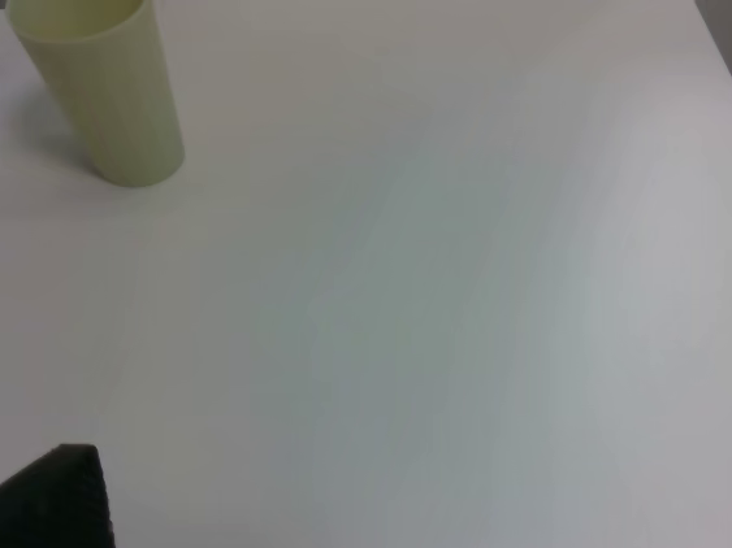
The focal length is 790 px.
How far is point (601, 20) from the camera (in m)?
0.554
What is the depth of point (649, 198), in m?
0.449
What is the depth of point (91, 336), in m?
0.367
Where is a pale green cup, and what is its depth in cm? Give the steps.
Pixel: (105, 91)
Edges: (54, 98), (167, 73)
Size in pixels = sqrt((167 - 54)**2 + (98 - 73)**2) = 116 px
Actual size ~ 5.2 cm
Depth = focal length * actual size / size in pixels = 790 * 5.2 / 116 = 35.4 cm
